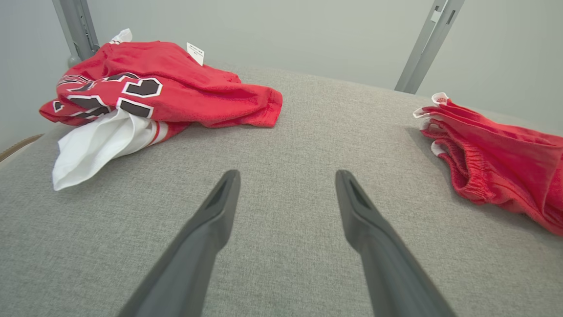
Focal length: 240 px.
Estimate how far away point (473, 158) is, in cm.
23.4
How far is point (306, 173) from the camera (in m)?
0.24
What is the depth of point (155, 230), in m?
0.18
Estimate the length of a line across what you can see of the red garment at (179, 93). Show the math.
True size ~ 25.0 cm
Opposite edges: (65, 75), (280, 109)
Size in the image = sqrt((280 - 65)**2 + (109 - 75)**2) = 218 px
